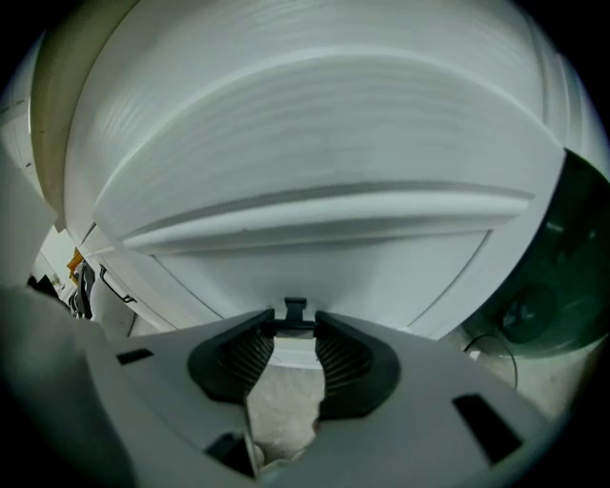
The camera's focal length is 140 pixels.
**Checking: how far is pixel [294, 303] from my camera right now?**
It's 115 mm away.

